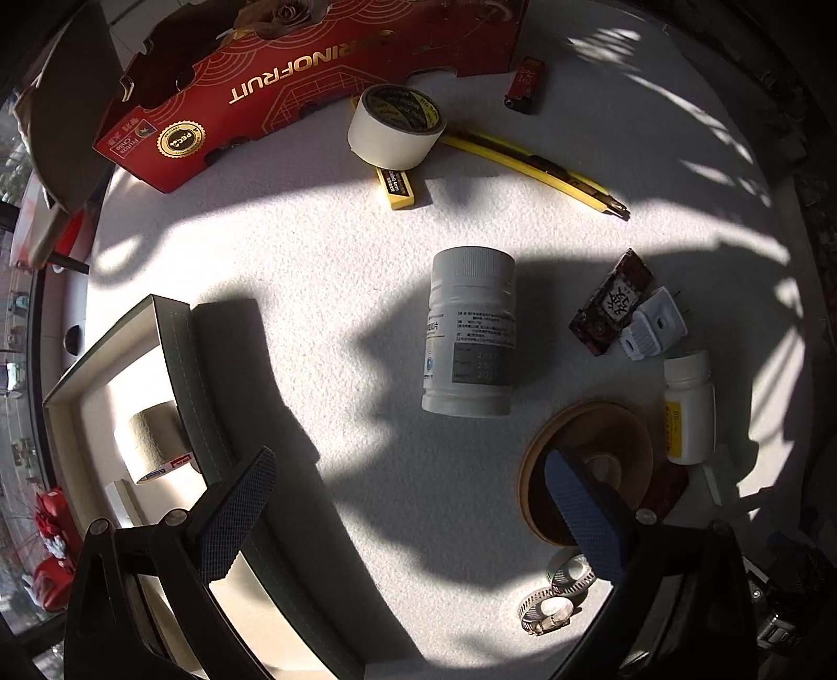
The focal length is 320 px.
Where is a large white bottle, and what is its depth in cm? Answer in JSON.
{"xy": [468, 335], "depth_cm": 12.2}
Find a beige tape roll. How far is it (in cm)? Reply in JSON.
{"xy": [155, 442], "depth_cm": 11.4}
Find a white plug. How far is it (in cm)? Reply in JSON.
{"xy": [652, 327], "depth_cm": 13.8}
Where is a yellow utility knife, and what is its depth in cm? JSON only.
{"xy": [544, 170], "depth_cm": 15.5}
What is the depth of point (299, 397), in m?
0.162
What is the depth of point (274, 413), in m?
0.163
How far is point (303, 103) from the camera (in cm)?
15.7
